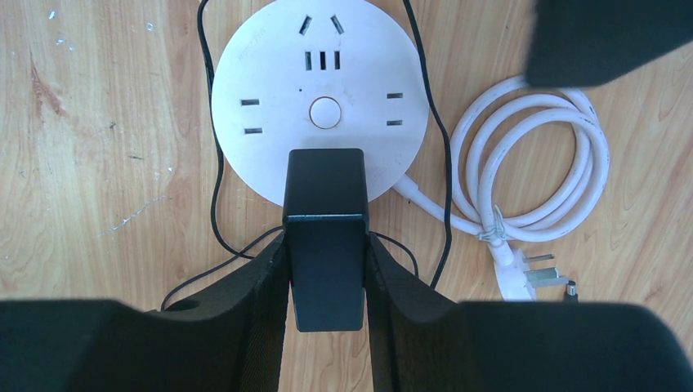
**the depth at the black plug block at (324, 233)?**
12.3 centimeters

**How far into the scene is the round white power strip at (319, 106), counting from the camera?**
16.0 centimeters

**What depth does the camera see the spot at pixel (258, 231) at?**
20.7 centimeters

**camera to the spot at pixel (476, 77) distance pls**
19.7 centimeters

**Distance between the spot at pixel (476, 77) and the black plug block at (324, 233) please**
13.5 centimeters

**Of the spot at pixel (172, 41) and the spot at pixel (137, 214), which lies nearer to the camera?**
the spot at pixel (172, 41)

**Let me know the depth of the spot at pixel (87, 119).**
17.2 centimeters

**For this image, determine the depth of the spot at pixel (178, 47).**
16.8 centimeters

